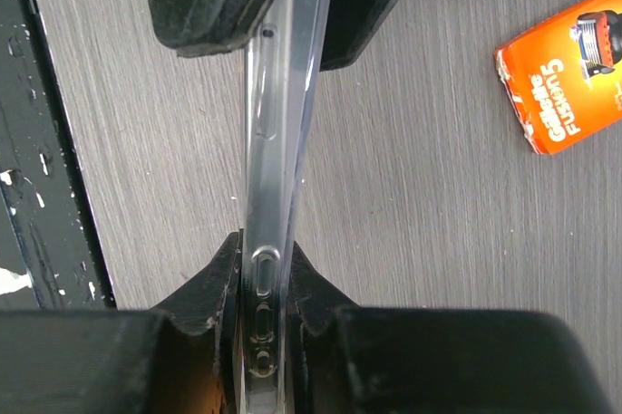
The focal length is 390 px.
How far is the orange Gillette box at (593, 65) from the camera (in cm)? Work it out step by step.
Actual span: about 10.0 cm
Endpoints: (565, 10), (620, 117)
Span in the image = sqrt((620 - 565)^2 + (117 - 10)^2) = 120 px
Depth = focal length * actual span / span in the image = 390 * 10.0 / 120 = 32.5 cm
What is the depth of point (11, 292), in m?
0.362
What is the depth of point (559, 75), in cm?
31.6
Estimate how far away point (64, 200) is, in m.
0.349
